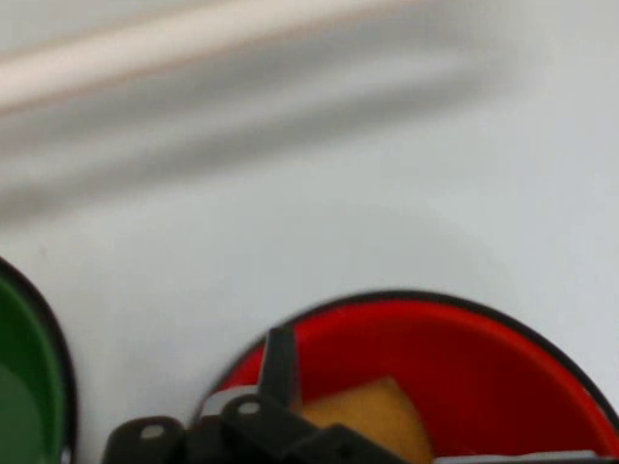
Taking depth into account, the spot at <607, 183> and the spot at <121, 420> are 10 inches apart.
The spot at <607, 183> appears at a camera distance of 13 inches.
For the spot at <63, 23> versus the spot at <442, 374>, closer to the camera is the spot at <442, 374>.
